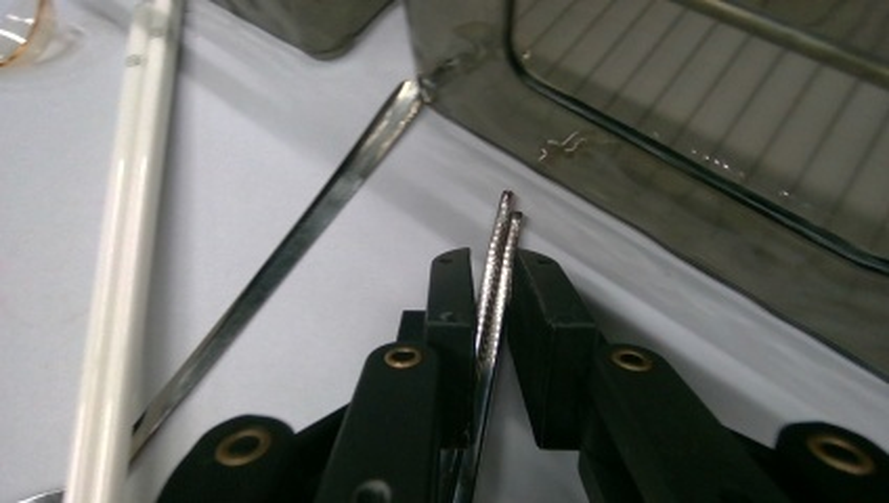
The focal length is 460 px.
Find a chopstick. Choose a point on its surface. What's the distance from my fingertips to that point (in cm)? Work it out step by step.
Where the fingertips would meet: at (479, 278), depth: about 11.2 cm
Chopstick: at (99, 453), depth: about 9.7 cm
Forward = object depth - fingertip depth = 9.7 - 11.2 = -1.5 cm
Right of the fingertips: about -8.3 cm
Down from the fingertips: about 3.7 cm
Straight-line distance = sqrt(forward^2 + right^2 + down^2) = sqrt((-1.5)^2 + (-8.3)^2 + 3.7^2) = 9.2 cm
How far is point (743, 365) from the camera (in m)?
0.103
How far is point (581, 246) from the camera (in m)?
0.118
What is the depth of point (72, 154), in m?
0.146
